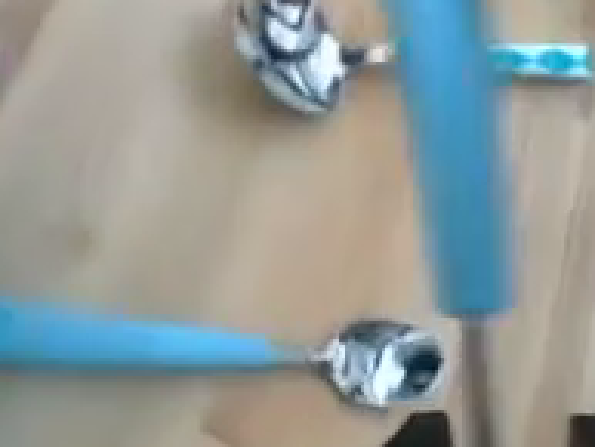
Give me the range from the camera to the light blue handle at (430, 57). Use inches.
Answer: I'd estimate 3 in.
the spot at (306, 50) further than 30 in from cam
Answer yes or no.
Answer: no
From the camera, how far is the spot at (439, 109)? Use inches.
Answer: I'd estimate 4 in.
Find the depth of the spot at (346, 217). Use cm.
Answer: Approximately 34 cm.
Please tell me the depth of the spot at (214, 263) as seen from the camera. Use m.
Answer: About 0.30 m.
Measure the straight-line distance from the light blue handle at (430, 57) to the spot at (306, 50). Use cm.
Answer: roughly 23 cm
